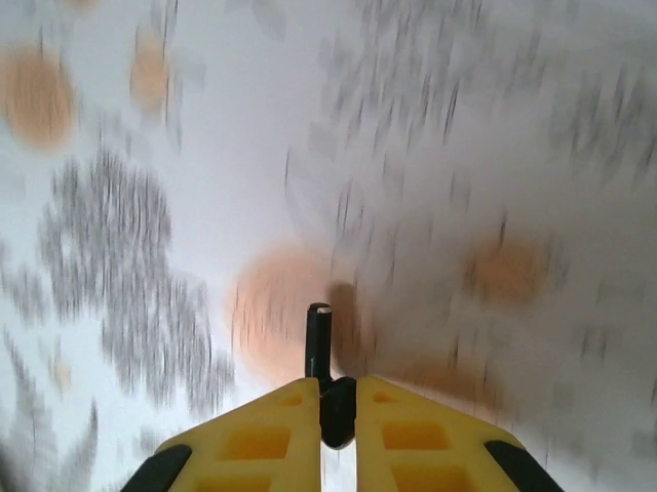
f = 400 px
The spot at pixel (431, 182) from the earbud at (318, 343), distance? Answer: Around 1.8 inches, point to point.
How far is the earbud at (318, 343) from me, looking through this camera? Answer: The depth is 3.9 inches.
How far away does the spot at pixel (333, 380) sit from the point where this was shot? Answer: Looks like 3.9 inches.
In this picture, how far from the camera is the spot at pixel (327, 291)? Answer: I'd estimate 4.1 inches.
